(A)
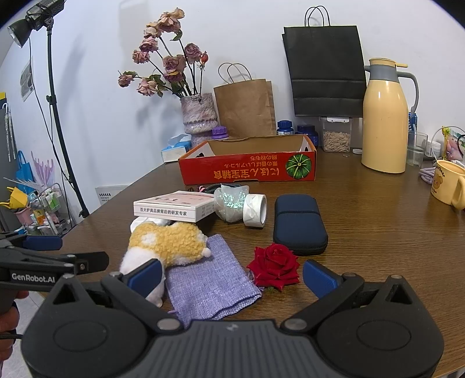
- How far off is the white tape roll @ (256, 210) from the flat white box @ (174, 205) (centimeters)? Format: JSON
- {"value_cm": 11.6}
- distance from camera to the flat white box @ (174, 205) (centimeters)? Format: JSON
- {"value_cm": 27.6}
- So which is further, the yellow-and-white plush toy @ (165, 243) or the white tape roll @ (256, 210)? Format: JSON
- {"value": "white tape roll"}
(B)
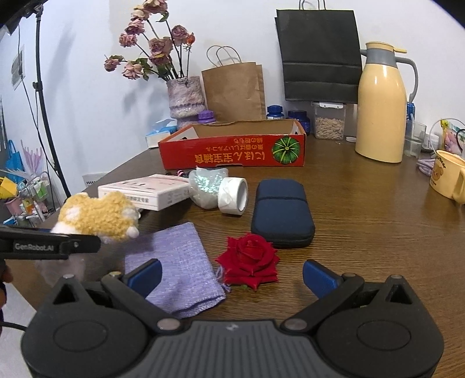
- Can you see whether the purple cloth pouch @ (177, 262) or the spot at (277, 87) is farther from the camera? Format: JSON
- {"value": "spot at (277, 87)"}
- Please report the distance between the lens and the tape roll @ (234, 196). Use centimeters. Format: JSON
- {"value_cm": 27.6}
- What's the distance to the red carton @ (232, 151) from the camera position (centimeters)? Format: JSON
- {"value_cm": 45.2}
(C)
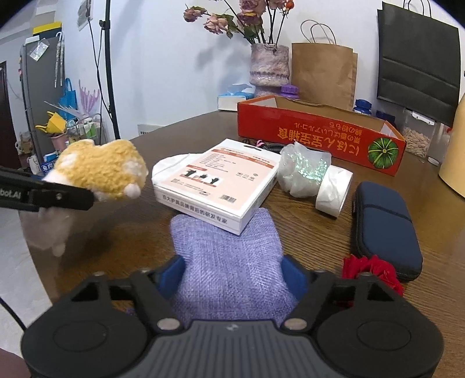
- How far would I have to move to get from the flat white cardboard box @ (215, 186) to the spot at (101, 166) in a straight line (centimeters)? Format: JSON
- {"value_cm": 11.1}
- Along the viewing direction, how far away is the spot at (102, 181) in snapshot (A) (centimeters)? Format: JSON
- {"value_cm": 123.3}
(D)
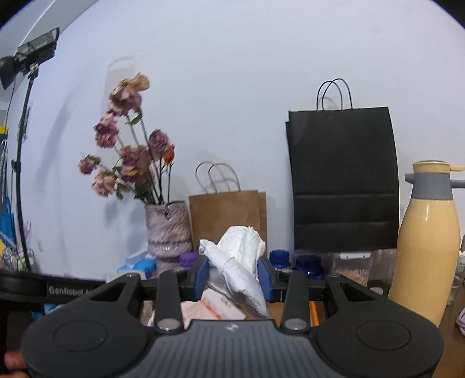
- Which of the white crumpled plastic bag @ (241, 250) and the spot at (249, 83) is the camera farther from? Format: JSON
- {"value": "spot at (249, 83)"}
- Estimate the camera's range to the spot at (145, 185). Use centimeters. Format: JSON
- {"value_cm": 55.6}
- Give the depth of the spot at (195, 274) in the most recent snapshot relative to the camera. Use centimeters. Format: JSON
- {"value_cm": 10.2}
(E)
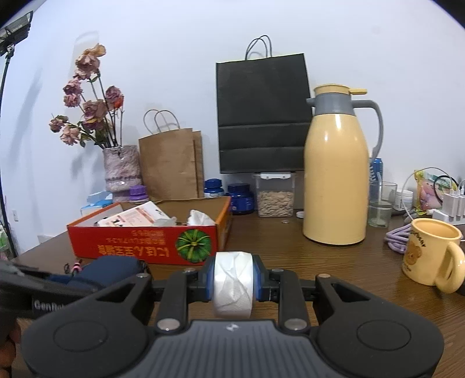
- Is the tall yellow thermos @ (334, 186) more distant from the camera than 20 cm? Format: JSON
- {"value": true}
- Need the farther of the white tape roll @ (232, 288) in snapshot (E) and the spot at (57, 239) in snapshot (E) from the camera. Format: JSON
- {"value": "spot at (57, 239) in snapshot (E)"}
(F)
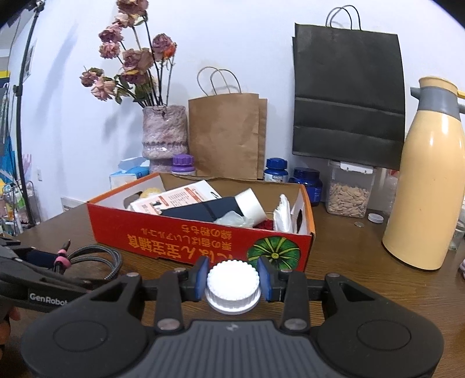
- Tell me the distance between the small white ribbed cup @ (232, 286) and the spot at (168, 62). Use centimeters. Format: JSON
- {"value_cm": 71.9}
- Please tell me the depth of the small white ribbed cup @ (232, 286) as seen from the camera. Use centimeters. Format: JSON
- {"value_cm": 11.5}
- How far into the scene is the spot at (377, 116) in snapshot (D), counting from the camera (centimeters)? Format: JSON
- {"value_cm": 37.9}
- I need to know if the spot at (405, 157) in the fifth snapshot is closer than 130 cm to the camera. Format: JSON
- {"value": true}
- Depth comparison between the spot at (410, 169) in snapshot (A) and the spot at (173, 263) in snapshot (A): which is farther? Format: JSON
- {"value": "spot at (410, 169) in snapshot (A)"}
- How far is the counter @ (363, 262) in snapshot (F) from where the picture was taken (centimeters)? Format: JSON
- {"value_cm": 28.6}
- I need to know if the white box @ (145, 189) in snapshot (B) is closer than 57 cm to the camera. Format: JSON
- {"value": true}
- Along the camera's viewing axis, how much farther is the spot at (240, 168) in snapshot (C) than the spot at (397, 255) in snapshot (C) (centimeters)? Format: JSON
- {"value_cm": 10.7}
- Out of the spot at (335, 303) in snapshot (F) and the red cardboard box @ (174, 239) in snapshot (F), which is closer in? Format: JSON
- {"value": "spot at (335, 303) in snapshot (F)"}
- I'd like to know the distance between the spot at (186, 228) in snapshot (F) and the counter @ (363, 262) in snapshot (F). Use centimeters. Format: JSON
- {"value_cm": 26.7}
